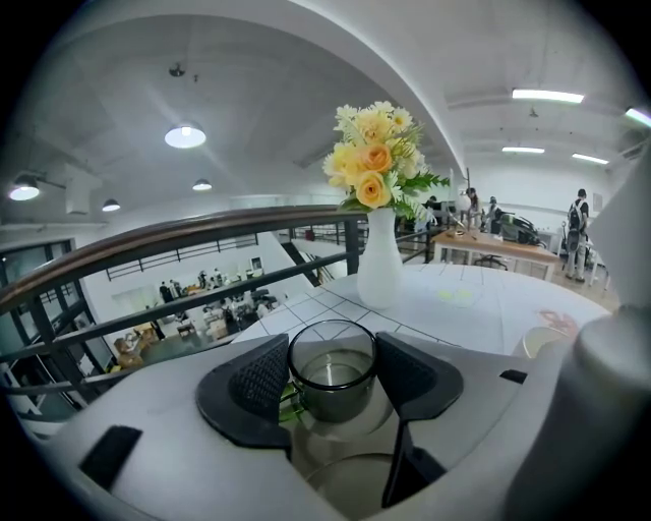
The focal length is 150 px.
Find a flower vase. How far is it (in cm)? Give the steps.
Location: (380, 263)
Edges: (362, 255), (401, 261)
Apparent span = √((401 − 362)² + (261 − 255)²) = 39 px
True span ≈ 7.8 cm
Distance from the camera = focal length × true span / apparent span = 150 × 7.8 / 39 = 30.0 cm
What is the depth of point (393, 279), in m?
0.284
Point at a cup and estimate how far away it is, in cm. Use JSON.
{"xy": [333, 355], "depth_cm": 9.0}
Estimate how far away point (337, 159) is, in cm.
18.5
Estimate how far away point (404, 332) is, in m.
0.230
